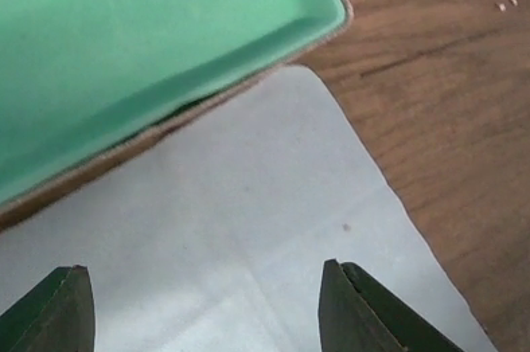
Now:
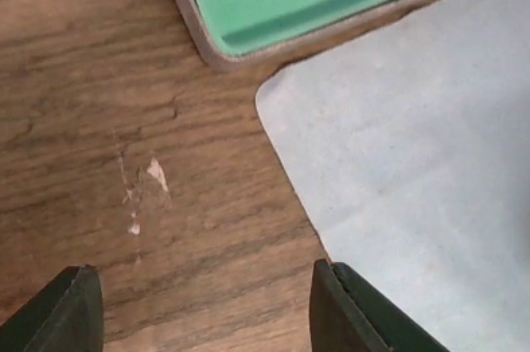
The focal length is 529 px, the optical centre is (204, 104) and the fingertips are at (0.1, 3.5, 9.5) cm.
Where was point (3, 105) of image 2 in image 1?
out of view
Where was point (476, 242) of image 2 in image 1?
out of view
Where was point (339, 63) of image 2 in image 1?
[75, 214]
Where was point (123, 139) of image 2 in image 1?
out of view
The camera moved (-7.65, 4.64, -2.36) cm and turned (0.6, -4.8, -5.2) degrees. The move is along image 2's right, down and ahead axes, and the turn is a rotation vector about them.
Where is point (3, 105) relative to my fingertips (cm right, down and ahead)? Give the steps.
Match in image 1: out of view, so can't triangulate
Depth by eye ≈ 16.0 cm
Right of the camera = (x - centre x) × depth / focal length = (3 - 204) × 16.0 / 529 = -6.1 cm
Down from the camera = (y - centre y) × depth / focal length = (105 - 104) × 16.0 / 529 = 0.0 cm
From the fingertips = (right, down, depth) - fingertips = (-6.1, 0.0, 16.0) - (0.1, 3.5, 9.5) = (-6.2, -3.5, 6.5) cm
Between the fingers? no
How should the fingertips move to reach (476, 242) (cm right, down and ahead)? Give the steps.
Match in image 1: out of view, so can't triangulate
Depth by eye ≈ 18.2 cm
Right of the camera ≈ 9.5 cm
Down from the camera ≈ 4.8 cm
From the fingertips = (right, down, depth) - fingertips = (9.5, 4.8, 18.2) - (0.1, 3.5, 9.5) = (9.4, 1.3, 8.7) cm
Between the fingers? no
